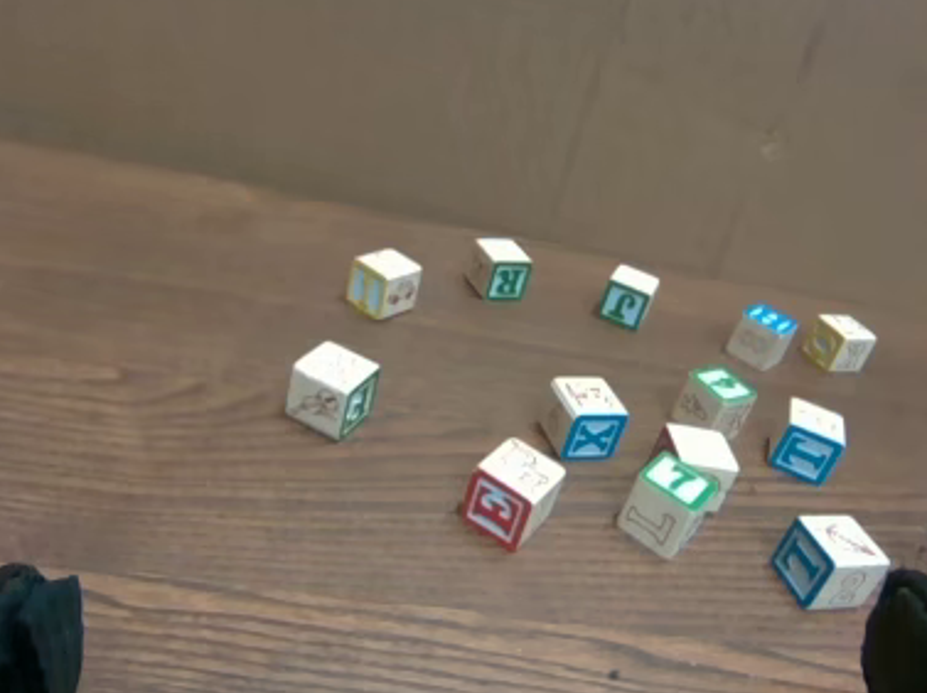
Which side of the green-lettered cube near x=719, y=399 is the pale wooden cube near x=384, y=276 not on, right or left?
Right
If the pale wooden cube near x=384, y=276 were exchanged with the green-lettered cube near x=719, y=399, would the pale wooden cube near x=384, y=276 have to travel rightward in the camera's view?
Yes
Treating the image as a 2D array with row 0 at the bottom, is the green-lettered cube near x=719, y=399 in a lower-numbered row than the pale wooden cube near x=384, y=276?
Yes
